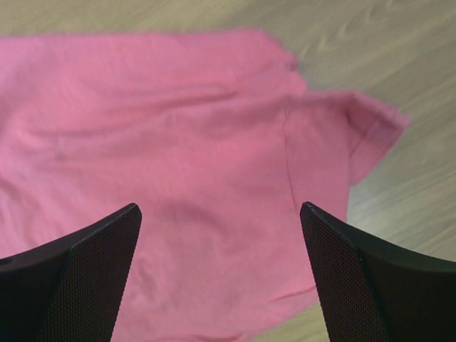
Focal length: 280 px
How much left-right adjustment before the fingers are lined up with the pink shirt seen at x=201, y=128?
My estimate is 2 centimetres to the left.
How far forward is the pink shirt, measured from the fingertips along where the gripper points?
About 14 centimetres, forward only.
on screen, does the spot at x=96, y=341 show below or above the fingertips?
The spot at x=96, y=341 appears below the fingertips in the image.
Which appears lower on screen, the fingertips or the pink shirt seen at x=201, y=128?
The fingertips are lower in the photo.
